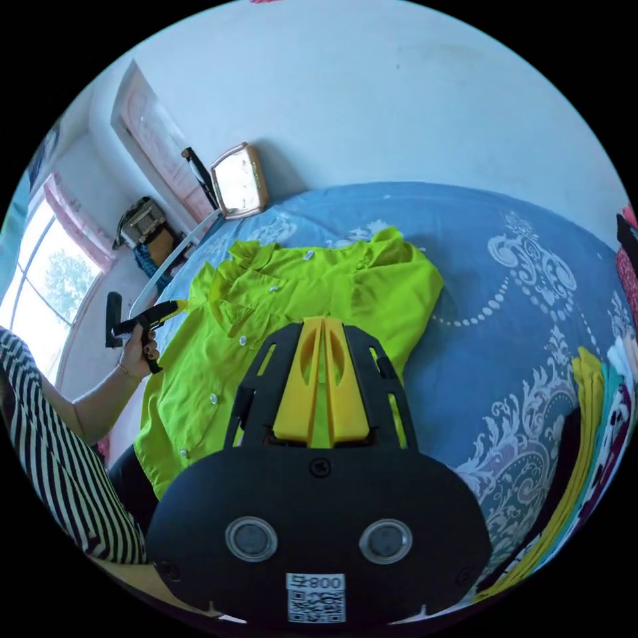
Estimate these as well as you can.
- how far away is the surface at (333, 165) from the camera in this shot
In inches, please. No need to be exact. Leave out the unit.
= 20
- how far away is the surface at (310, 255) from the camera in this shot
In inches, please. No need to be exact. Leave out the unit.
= 15
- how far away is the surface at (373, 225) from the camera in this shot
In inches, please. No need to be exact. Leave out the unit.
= 15
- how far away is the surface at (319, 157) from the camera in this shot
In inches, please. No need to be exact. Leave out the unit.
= 20
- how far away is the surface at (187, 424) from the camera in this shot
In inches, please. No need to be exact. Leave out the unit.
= 11
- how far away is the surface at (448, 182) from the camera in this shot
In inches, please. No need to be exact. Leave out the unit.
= 15
